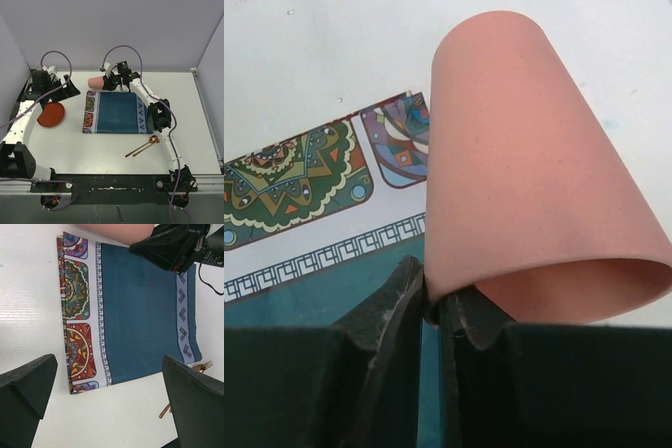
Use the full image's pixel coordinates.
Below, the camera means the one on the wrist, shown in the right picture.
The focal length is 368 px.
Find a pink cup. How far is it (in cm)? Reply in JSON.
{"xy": [533, 169], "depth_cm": 11.0}
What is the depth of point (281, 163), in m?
0.23
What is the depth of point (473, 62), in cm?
14.7
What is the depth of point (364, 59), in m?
0.24
